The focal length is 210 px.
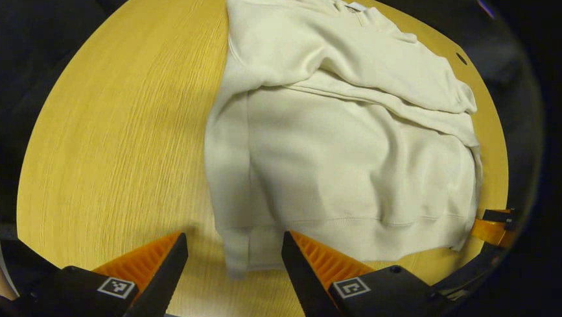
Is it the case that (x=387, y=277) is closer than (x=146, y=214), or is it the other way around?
(x=387, y=277)

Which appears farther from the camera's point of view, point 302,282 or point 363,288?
point 302,282

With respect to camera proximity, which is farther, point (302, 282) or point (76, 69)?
point (76, 69)

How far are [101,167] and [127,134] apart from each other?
5.6 cm

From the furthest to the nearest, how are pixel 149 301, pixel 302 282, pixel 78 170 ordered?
1. pixel 78 170
2. pixel 302 282
3. pixel 149 301

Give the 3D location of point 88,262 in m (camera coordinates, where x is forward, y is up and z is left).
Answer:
(0.139, -0.154, 0.225)

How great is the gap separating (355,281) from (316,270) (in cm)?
2.6

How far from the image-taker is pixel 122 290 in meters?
0.05

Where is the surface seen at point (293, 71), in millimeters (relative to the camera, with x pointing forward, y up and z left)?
(205, 105, -17)

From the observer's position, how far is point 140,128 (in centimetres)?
19.0

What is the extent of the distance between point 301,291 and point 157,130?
21.5cm

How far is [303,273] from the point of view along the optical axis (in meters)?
0.10

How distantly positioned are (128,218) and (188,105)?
0.519 feet

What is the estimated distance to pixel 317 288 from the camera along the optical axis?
3.24 inches

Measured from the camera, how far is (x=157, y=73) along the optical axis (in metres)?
0.21

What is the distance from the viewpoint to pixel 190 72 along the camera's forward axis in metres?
0.21

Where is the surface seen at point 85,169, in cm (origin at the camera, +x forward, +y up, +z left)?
(16.6, -1.8, 23.2)

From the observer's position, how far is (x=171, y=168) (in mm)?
188

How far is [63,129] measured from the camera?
0.547 ft

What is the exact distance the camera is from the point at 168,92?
205 millimetres

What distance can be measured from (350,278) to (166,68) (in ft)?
0.96

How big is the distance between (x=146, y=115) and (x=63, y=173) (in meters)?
0.16

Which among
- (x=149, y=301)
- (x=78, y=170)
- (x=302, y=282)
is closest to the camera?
(x=149, y=301)
